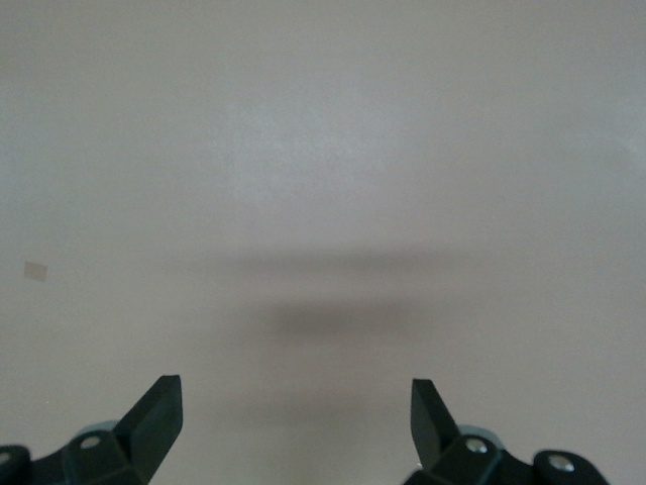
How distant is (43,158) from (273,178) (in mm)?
310

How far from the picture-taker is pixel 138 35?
1.665 ft

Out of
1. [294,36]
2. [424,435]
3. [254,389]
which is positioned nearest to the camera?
[424,435]

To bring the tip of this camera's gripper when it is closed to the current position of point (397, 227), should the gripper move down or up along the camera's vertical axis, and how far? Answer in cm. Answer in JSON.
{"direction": "up", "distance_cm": 8.2}

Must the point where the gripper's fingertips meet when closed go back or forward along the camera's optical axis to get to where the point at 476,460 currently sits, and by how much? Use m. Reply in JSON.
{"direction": "back", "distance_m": 0.066}

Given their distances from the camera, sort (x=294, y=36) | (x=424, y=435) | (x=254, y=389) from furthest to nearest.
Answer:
(x=254, y=389) → (x=294, y=36) → (x=424, y=435)

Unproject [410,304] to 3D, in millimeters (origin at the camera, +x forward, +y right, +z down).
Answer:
(556, 120, 86)

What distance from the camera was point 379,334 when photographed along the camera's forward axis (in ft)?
1.836

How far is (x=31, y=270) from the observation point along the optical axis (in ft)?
1.769

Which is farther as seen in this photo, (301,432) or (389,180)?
(301,432)

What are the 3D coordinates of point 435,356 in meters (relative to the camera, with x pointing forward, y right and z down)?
(0.565, 0.159, 0.162)

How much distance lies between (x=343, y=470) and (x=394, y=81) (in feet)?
1.849

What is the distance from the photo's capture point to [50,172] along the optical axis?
525mm

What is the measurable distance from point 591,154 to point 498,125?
5.50 inches

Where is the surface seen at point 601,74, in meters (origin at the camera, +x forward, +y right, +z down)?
(0.526, 0.374, -0.231)

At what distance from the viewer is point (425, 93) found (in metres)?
0.524

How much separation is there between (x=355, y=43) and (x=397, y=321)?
0.383 m

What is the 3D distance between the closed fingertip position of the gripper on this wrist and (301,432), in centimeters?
46.5

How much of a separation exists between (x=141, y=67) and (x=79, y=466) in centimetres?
53.8

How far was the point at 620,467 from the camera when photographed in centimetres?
58.9

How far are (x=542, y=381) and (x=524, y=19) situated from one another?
1.668ft

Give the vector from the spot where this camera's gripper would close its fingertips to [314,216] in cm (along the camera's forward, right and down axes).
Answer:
(37.5, -0.5, -9.7)

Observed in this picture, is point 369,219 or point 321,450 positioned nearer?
point 369,219

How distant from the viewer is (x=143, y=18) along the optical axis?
0.505 m

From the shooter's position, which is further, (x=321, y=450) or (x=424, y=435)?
(x=321, y=450)

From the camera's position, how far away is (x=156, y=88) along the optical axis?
20.30 inches

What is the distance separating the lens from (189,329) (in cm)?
55.3
